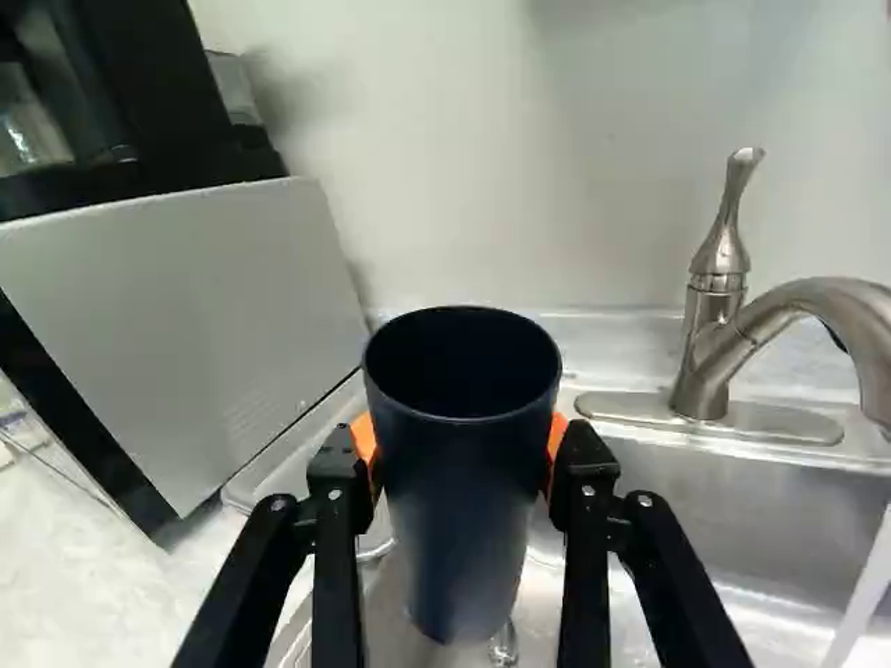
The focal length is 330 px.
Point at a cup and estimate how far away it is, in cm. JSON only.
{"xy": [462, 379], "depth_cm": 18.3}
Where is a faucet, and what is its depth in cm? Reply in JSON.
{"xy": [726, 333], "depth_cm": 28.9}
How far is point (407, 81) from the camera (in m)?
0.43
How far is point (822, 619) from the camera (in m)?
0.34
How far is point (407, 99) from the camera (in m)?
0.44
